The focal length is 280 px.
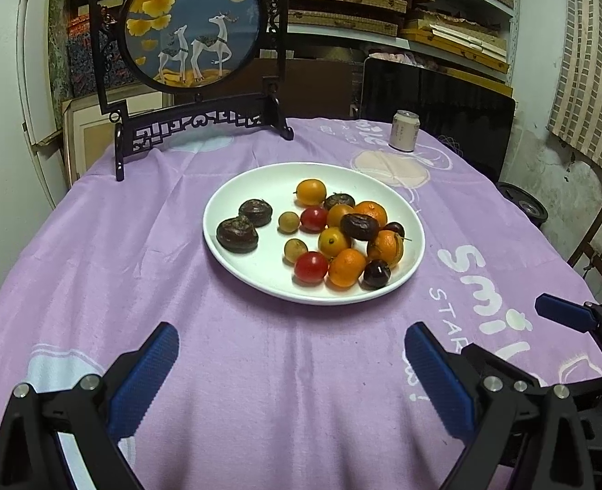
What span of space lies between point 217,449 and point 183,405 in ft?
0.142

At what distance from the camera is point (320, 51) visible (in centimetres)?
111.6

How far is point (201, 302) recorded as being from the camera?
0.250m

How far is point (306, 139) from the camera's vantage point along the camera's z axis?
597mm

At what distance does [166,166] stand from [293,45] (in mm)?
1052

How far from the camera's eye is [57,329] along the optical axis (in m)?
0.194

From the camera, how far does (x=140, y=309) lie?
0.234 meters

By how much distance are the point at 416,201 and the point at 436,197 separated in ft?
0.168

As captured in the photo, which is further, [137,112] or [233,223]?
[137,112]

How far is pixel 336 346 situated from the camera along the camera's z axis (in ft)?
0.762

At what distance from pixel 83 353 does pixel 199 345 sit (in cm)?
11.6

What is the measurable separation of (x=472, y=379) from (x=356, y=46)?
1.492 m

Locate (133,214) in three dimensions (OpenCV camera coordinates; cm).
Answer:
(-24.1, -4.3, 35.3)

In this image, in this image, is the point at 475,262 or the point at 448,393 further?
the point at 475,262

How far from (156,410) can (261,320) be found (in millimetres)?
123

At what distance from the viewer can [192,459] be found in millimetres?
143

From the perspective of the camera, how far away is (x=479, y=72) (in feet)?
3.765

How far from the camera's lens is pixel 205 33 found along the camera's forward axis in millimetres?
412

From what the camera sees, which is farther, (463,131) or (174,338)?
(463,131)

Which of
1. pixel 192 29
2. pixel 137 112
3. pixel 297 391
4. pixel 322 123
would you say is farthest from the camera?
pixel 137 112

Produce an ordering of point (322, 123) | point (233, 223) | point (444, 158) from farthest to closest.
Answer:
point (322, 123)
point (444, 158)
point (233, 223)

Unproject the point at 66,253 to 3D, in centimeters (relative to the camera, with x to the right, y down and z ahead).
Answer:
(-30.8, 1.1, 27.6)

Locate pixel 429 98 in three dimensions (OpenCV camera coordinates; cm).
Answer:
(64.0, -71.5, 114.4)
